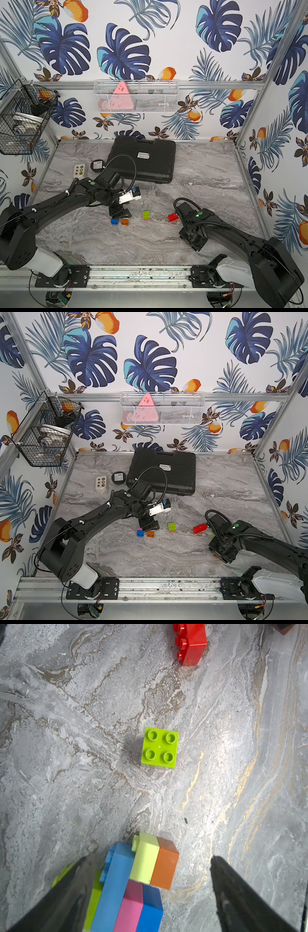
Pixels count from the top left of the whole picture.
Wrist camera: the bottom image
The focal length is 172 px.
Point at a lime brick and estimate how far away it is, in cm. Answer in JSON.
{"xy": [159, 747], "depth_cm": 15.3}
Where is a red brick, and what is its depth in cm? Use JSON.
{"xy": [191, 643], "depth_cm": 16.9}
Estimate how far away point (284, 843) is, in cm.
19.8
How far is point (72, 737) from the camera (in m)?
0.184
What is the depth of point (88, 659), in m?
0.190
